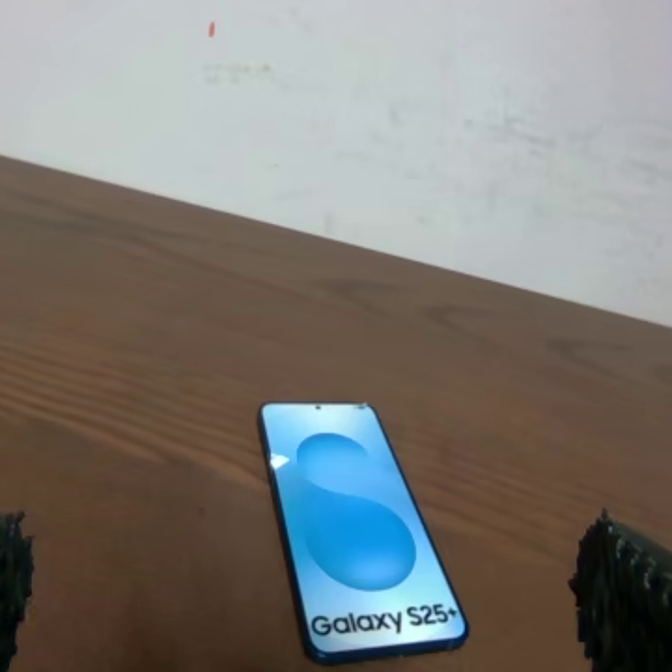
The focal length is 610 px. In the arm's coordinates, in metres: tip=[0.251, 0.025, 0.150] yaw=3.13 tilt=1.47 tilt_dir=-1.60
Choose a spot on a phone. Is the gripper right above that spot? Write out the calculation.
Phone: pixel (372, 590)
Going straight down, the gripper lands: below the image
Offset right in the image ≈ 0.062 m
Offset up in the image ≈ 0.109 m
Image right, in the arm's axes = (cos(yaw), sin(yaw)) = (cos(3.13), sin(3.13)) = (-1.000, 0.012)
Image up, in the arm's axes = (-sin(yaw), cos(yaw)) = (-0.012, -1.000)
Move = offset right * image right + offset up * image up = 0.062 * (-1.000, 0.012) + 0.109 * (-0.012, -1.000) = (-0.063, -0.108) m
New position = tip + move = (0.251, 0.025) + (-0.063, -0.108) = (0.188, -0.083) m
Distance to move = sqrt((-0.063)^2 + (-0.108)^2) = 0.125 m
Lined up (within 0.02 m)? 0.125 >= 0.02, so no
